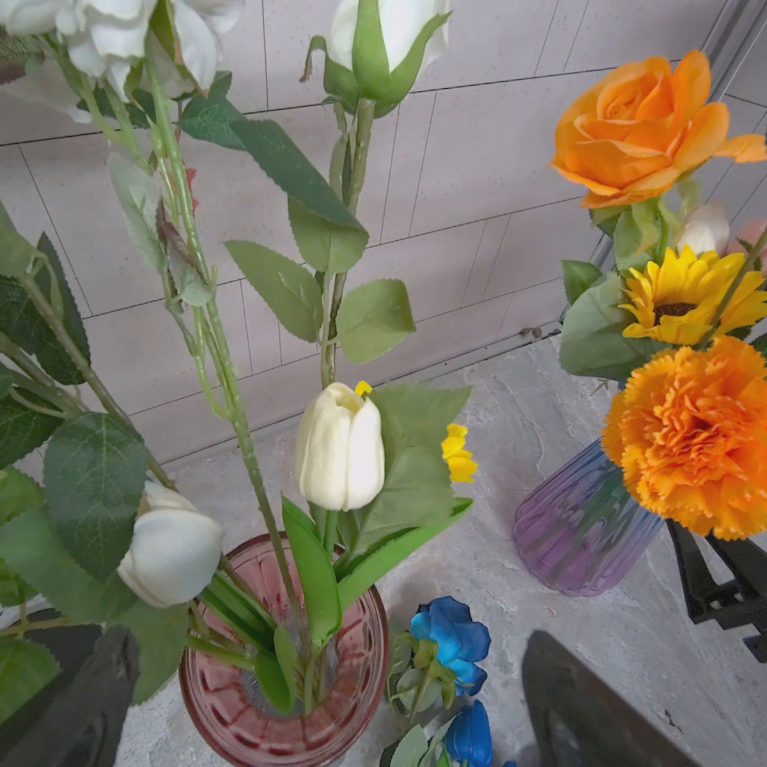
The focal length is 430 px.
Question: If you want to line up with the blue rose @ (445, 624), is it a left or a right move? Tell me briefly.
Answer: Easy: right.

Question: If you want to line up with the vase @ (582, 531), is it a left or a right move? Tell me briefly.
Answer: Easy: right.

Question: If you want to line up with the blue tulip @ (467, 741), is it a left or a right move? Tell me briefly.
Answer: Easy: right.

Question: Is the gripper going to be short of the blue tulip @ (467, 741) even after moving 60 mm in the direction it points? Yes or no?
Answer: Yes.

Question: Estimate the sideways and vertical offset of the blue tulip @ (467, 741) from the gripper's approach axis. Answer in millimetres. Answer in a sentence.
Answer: The gripper should go 106 mm to the right and 284 mm down.

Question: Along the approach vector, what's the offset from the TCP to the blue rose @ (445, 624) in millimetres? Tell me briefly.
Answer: Still 174 mm.

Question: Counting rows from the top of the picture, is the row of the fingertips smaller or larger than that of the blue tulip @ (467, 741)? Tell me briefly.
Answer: The row number is smaller for the fingertips.

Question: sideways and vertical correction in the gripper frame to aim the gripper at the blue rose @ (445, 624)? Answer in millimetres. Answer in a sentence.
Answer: To line the gripper up with the blue rose @ (445, 624) in its own frame, it should move 95 mm to the right and 227 mm down.

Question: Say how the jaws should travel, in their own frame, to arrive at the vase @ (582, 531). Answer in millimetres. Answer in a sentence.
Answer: The hand-frame displacement from the fingertips to the vase @ (582, 531) is 216 mm to the right, 174 mm down and 218 mm forward.

